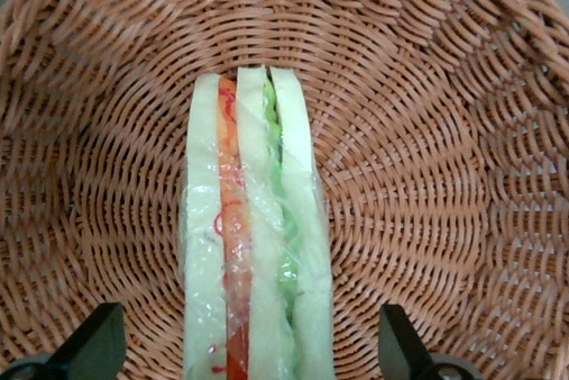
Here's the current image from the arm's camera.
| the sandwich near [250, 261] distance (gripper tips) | 3.3 cm |
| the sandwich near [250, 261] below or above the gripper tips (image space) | above |
